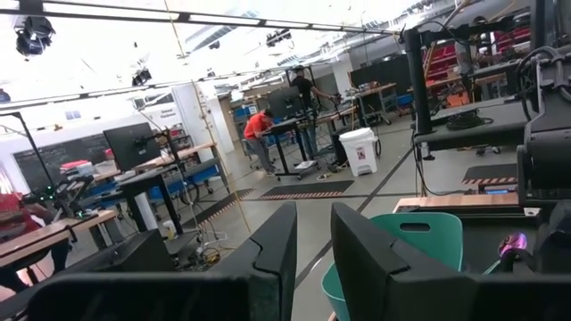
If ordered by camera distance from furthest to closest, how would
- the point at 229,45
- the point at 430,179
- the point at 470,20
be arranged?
the point at 229,45
the point at 430,179
the point at 470,20

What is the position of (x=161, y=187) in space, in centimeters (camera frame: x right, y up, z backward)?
(-145.6, -28.1, -330.1)

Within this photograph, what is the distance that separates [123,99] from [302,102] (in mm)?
3193

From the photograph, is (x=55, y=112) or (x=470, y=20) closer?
(x=470, y=20)

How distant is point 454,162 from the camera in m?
3.403

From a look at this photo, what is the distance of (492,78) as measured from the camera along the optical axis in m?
3.262

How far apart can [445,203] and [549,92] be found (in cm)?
55.8

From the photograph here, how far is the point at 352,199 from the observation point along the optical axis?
10.949 ft

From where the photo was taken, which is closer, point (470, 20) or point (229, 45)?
point (470, 20)

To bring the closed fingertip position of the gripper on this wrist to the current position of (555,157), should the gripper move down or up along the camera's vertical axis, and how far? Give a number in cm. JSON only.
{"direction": "up", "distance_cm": 2.4}

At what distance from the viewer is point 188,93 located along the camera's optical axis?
5.484 metres

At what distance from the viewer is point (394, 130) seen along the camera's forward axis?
568.0 centimetres

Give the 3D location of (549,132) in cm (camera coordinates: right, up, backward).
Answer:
(24.0, 2.8, -26.3)

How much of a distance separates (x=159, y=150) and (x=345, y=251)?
356.6 centimetres

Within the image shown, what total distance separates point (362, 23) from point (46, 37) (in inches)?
190.71

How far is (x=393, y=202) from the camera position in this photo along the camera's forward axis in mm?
2942

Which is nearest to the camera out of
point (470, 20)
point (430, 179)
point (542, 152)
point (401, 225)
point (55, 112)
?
point (542, 152)

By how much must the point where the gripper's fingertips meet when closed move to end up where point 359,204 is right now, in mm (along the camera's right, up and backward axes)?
(767, -429, -3015)

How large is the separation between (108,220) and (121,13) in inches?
67.75

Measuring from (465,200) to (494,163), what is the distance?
9.201ft

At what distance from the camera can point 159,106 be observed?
5.337 meters

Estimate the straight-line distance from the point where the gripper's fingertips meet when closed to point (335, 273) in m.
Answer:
0.435

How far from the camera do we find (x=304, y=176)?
477.2 centimetres

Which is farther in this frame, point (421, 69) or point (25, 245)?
point (25, 245)

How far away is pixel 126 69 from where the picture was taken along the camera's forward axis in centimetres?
510.5

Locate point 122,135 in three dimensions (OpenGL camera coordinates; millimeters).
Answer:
(-1638, 278, -2843)

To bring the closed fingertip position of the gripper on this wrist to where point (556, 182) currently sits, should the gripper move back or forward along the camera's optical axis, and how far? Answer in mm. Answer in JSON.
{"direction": "forward", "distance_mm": 141}
